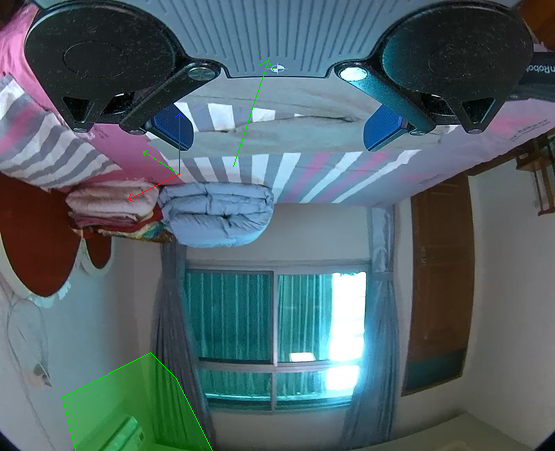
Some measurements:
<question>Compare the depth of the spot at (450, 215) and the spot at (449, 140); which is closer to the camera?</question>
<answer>spot at (449, 140)</answer>
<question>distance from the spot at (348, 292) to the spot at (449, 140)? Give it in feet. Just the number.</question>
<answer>6</answer>
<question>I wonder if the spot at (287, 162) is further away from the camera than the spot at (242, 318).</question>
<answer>No.</answer>
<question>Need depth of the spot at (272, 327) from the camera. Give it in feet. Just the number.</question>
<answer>7</answer>
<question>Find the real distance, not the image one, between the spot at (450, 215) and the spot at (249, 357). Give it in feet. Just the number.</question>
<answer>8</answer>
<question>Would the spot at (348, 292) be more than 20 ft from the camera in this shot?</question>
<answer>No.</answer>
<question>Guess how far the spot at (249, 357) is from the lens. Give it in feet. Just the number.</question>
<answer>7</answer>
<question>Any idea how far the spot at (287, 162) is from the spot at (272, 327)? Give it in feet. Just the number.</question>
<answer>5</answer>
